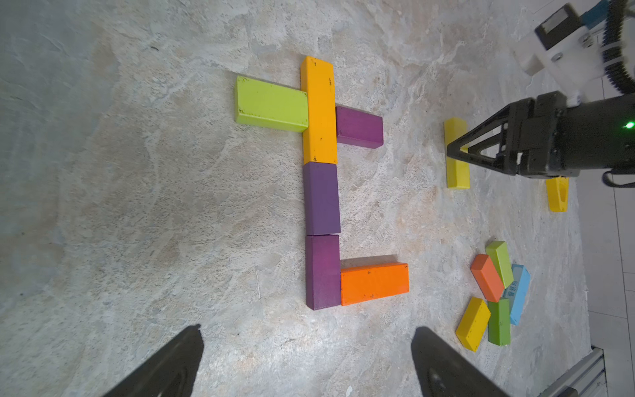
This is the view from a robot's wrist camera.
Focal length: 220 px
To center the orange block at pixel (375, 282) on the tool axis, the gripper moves 65 mm right and 69 mm down.
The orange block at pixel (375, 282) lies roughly 138 mm from the fingertips.
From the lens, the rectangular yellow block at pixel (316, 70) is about 200 mm away.
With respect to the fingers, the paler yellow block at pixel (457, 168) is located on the right.
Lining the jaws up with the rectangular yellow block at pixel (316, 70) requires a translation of 7 mm right and 101 mm up.
